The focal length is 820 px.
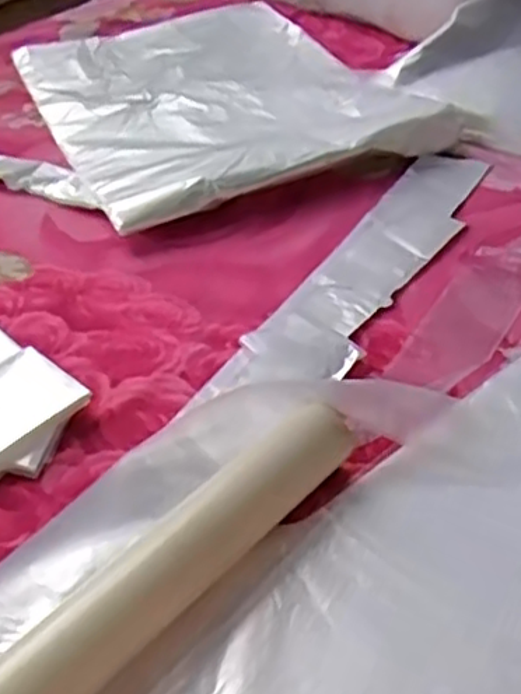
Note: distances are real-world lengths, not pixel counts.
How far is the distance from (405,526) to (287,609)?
0.247ft

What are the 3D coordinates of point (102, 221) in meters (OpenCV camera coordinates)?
(-0.122, -0.097, 0.631)

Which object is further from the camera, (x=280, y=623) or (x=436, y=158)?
(x=436, y=158)

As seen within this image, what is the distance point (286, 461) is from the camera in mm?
430

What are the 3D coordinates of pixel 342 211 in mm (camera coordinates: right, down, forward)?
(63, -104, 636)

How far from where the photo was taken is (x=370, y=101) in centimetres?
73.4

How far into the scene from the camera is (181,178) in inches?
24.49

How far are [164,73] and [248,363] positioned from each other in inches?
15.62

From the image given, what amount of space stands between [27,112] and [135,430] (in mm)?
428

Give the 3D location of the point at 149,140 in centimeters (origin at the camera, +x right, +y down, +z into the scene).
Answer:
(-9.8, -18.1, 71.5)

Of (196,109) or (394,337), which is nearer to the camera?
(394,337)

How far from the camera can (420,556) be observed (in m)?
0.410

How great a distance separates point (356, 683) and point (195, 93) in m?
0.569

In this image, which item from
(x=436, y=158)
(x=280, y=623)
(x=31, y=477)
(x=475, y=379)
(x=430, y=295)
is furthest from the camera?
(x=436, y=158)

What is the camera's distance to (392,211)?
0.638 m

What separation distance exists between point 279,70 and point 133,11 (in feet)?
0.792

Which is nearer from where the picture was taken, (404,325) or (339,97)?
(404,325)

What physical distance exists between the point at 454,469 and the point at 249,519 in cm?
11.5

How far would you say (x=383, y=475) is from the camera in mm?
444

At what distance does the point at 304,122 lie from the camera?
27.72 inches

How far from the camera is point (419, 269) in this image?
1.919 feet

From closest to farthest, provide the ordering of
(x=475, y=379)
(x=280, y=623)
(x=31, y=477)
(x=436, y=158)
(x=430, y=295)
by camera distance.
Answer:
(x=280, y=623)
(x=31, y=477)
(x=475, y=379)
(x=430, y=295)
(x=436, y=158)

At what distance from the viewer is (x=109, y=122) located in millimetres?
740
